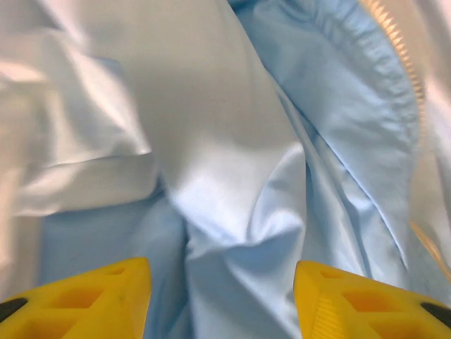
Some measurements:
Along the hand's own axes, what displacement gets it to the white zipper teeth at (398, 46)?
right 3.3 in, up 2.7 in, forward 3.0 in
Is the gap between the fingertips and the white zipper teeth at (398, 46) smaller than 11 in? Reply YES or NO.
YES
